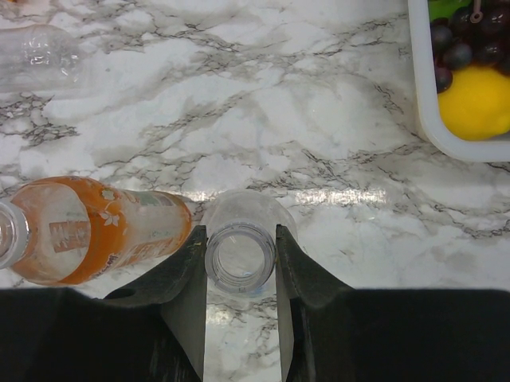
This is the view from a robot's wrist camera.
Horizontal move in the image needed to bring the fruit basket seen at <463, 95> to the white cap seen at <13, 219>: left.
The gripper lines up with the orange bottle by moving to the left.
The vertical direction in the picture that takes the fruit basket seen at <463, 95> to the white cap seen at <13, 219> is down.
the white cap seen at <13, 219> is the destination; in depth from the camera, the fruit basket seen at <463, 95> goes closer
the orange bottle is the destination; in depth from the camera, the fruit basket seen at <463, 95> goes closer
